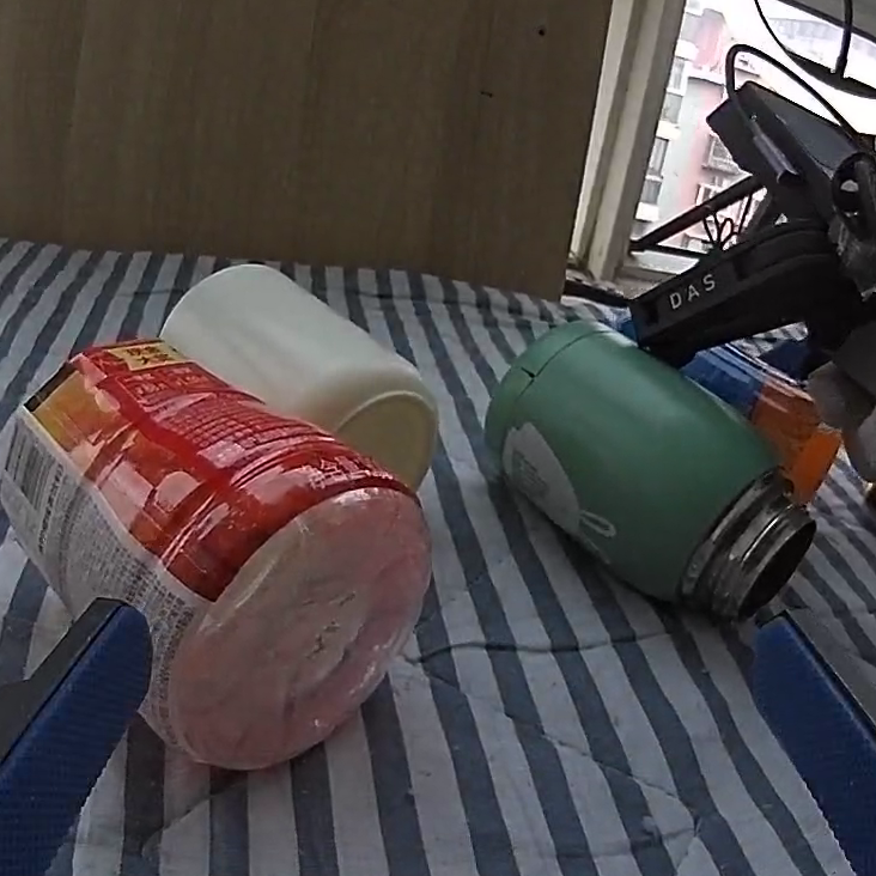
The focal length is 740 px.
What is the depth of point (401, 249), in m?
0.524
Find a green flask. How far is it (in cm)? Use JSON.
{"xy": [632, 464], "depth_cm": 24.0}
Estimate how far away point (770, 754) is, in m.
0.193
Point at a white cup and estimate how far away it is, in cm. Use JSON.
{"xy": [309, 369], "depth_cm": 22.9}
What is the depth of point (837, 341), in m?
0.244
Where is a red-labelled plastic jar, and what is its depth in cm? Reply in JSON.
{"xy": [213, 530], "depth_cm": 13.3}
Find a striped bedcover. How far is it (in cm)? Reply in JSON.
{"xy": [548, 865], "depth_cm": 15.3}
